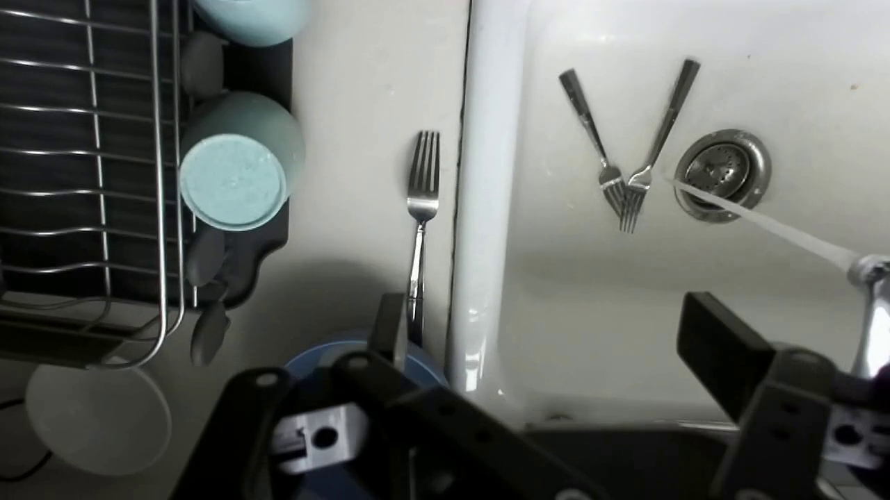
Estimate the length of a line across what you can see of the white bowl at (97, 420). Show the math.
Physical span ≈ 13.5 cm
Opposite edges: (29, 419), (172, 424)
Apparent span = √((172 - 29)² + (424 - 419)²) = 143 px
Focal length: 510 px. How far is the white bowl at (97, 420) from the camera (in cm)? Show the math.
Depth = focal length · physical span / apparent span = 510 · 13.5 / 143 = 48.1 cm
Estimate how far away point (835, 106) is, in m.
0.576
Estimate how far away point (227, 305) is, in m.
0.443
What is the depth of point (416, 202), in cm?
43.4
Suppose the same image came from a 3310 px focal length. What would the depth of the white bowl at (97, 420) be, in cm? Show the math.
Depth = focal length · physical span / apparent span = 3310 · 13.5 / 143 = 312.5 cm
